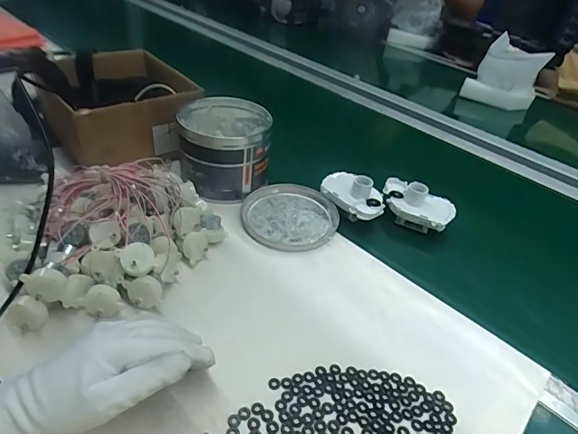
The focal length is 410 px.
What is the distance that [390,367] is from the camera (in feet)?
1.299

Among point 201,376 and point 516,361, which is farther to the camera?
point 516,361

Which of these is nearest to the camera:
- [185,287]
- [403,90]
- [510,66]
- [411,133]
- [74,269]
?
[74,269]

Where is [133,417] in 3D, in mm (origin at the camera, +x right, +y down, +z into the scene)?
(-127, 164, 336)

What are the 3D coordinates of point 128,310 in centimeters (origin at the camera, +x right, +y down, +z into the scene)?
(-16.0, 9.3, 41.1)

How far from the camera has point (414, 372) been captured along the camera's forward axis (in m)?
0.392

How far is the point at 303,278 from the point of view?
47.2cm

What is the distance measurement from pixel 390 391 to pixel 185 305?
21.9 centimetres

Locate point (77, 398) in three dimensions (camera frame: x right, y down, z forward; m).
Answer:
(-0.146, 0.125, 0.283)

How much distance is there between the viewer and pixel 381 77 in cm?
153.7

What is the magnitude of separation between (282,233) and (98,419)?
0.303 metres

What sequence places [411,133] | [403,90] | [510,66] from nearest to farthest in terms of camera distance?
[510,66] → [403,90] → [411,133]

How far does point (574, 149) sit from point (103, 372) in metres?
1.279

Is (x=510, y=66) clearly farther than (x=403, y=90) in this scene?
No

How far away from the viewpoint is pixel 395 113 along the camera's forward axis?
35.14 inches

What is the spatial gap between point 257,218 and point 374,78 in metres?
1.155

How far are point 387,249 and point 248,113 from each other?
0.297m

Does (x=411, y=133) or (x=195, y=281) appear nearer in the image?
(x=195, y=281)

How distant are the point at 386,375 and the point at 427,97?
1.467m

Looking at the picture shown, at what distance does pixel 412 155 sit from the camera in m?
1.866

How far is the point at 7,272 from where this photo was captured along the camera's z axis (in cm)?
40.8

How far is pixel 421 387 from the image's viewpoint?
382mm

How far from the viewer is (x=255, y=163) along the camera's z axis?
55.3 cm
